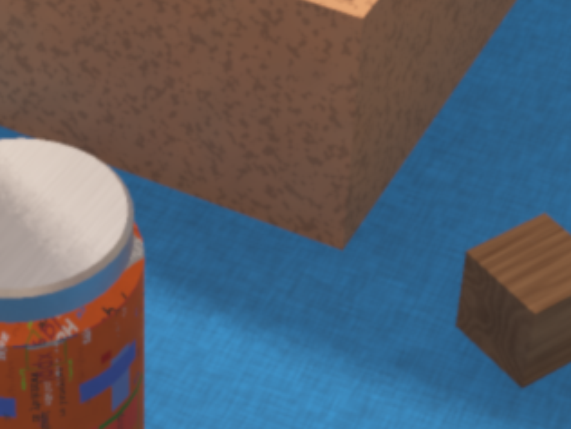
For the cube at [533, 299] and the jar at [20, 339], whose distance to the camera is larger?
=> The cube.
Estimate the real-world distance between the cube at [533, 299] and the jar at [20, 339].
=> Approx. 8.4 inches.
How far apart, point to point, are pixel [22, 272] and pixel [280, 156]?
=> Approx. 8.0 inches.
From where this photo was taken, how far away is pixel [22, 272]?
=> Approx. 25.4 inches.
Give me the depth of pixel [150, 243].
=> Approx. 33.1 inches.
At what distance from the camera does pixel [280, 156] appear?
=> Approx. 32.5 inches.
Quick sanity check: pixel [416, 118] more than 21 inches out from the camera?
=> Yes.
